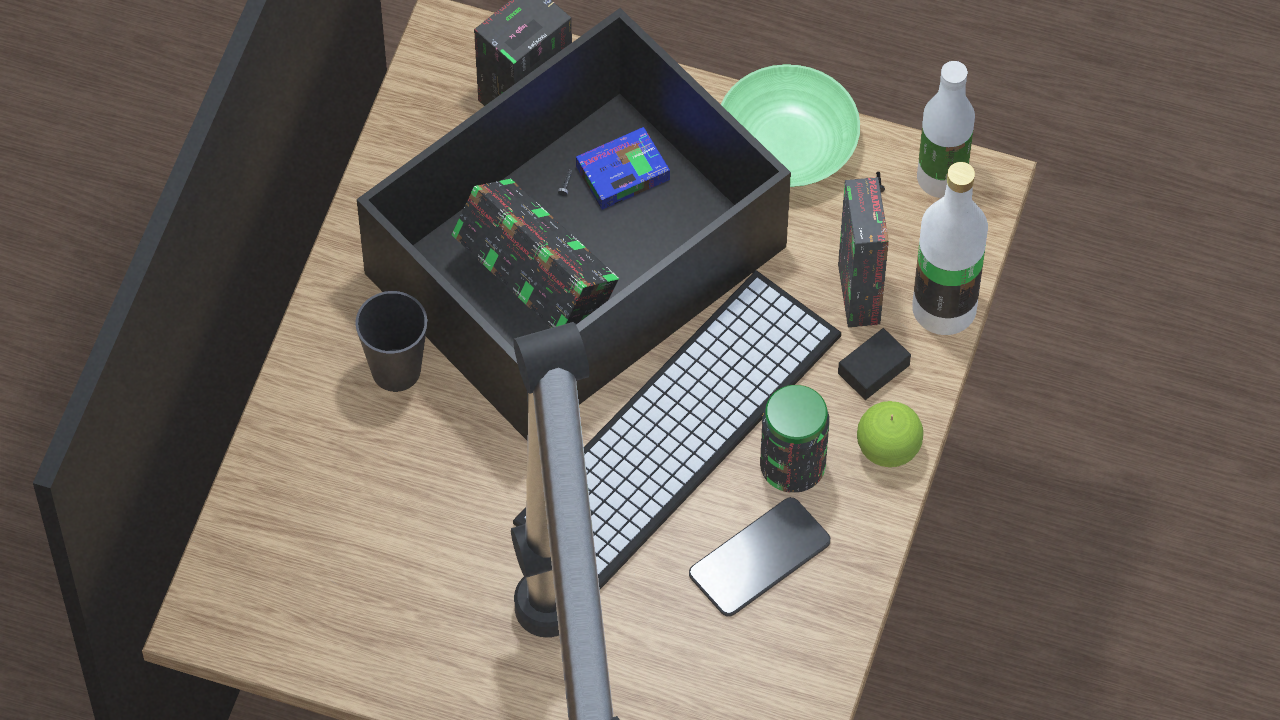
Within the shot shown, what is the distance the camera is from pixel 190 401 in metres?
5.053

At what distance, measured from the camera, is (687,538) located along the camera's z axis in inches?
196.14

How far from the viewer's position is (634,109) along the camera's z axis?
5.258 m

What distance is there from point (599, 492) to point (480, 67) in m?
0.557

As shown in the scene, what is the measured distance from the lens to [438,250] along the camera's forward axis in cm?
516.2

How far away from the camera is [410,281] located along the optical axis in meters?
5.028

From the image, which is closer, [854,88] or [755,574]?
[755,574]

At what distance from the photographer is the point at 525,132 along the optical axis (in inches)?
203.29

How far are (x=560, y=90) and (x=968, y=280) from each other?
1.776 feet

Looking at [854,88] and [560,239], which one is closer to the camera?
[560,239]

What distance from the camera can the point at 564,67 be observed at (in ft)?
16.781

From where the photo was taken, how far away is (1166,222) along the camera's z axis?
607.6 cm

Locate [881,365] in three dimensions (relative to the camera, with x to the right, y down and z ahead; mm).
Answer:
(280, 6, 5059)

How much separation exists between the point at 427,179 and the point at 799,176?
458 mm

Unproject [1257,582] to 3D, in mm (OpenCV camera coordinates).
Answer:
(822, 296, 5806)

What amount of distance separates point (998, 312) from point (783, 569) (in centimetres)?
114.3

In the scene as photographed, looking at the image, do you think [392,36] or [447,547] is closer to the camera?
[447,547]
